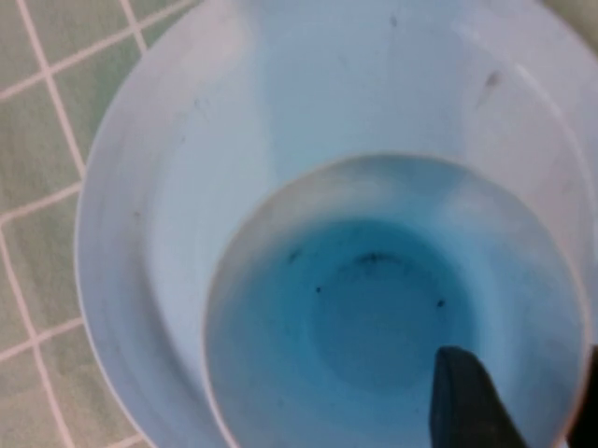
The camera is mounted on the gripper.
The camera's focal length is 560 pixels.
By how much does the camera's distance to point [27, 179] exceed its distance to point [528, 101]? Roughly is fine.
3 cm.
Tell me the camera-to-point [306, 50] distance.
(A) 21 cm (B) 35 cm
A
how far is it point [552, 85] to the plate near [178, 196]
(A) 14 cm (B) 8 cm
A
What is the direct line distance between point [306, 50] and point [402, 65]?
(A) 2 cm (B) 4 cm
B
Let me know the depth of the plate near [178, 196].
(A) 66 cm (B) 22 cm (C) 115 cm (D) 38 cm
B
